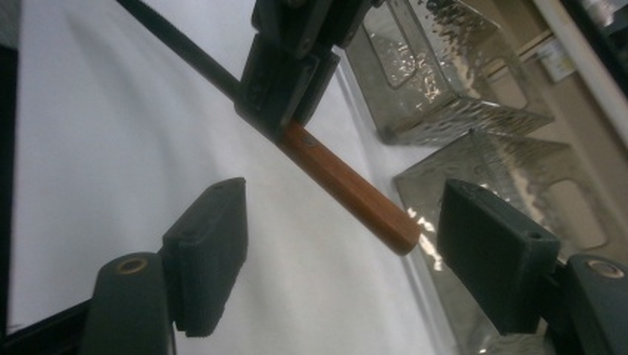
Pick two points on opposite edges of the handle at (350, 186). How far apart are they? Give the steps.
Actual span ≈ 1.3 cm
Edge pixels: (338, 200), (359, 177)
Apparent span = √((359 - 338)² + (200 - 177)²) = 31 px
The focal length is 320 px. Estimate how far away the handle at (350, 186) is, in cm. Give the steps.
Distance from the camera = focal length · actual span / apparent span = 320 · 1.3 / 31 = 13.4 cm
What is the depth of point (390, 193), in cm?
26.6
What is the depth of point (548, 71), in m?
1.374
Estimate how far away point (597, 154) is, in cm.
124.7
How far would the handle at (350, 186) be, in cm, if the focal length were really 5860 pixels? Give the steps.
Distance from the camera = focal length · actual span / apparent span = 5860 · 1.3 / 31 = 245.7 cm
